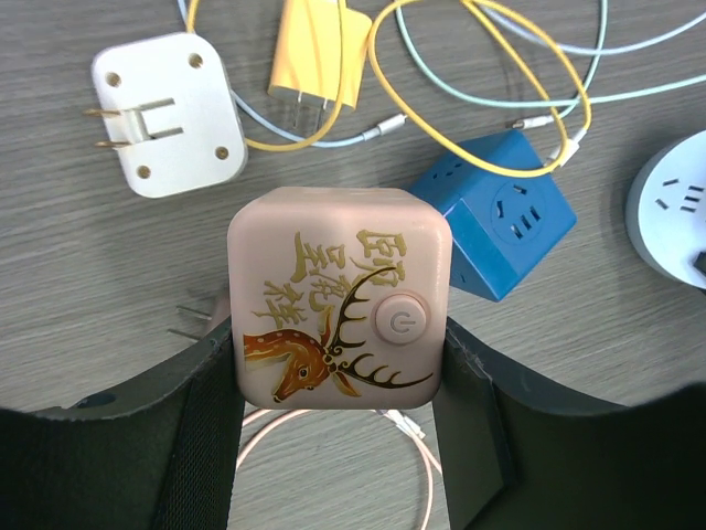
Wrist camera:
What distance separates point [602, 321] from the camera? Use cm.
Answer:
approximately 30.3 cm
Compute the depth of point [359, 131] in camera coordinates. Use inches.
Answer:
approximately 9.2 in
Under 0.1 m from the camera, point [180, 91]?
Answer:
no
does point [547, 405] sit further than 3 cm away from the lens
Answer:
yes
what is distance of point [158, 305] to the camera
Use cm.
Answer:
approximately 21.7 cm
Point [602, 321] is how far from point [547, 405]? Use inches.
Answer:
approximately 10.8 in
